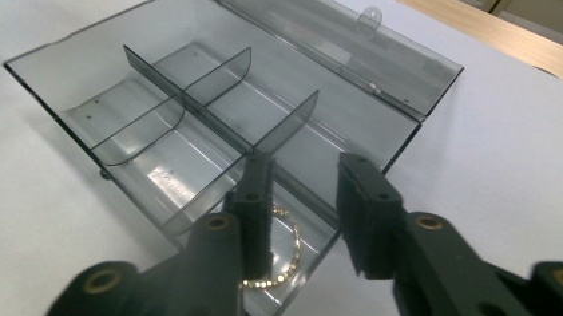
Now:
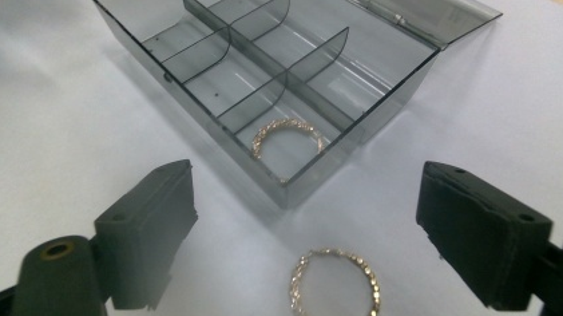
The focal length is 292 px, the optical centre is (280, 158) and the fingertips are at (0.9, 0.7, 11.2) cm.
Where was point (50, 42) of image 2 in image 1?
out of view
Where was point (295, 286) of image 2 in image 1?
out of view
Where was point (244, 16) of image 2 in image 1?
[201, 78]
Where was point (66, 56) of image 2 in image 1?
out of view
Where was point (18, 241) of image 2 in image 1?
out of view
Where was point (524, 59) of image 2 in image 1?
[490, 114]
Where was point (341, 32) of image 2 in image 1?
[311, 96]
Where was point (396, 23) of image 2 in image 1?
[371, 92]
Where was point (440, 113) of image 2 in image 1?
[420, 179]
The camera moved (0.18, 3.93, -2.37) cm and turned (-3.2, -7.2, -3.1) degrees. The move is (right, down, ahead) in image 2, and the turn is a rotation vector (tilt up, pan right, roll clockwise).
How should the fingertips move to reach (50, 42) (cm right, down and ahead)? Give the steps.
Match in image 1: out of view, so can't triangulate
Estimated depth: about 22.9 cm
Right of the camera: about -18.3 cm
Down from the camera: about -9.3 cm
Offset = (right, down, depth) - fingertips = (-18.3, -9.3, 22.9) - (0.9, 0.7, 11.2) = (-19.2, -10.0, 11.7) cm
Between the fingers? no
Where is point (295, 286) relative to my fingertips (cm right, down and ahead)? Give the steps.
Match in image 1: out of view, so can't triangulate
Estimated depth: about 14.1 cm
Right of the camera = (x - centre x) * depth / focal length = (295 - 280) * 14.1 / 292 = 0.7 cm
Down from the camera = (y - centre y) * depth / focal length = (286 - 158) * 14.1 / 292 = 6.2 cm
Offset = (right, down, depth) - fingertips = (0.7, 6.2, 14.1) - (0.9, 0.7, 11.2) = (-0.2, 5.5, 2.9) cm
Between the fingers? no
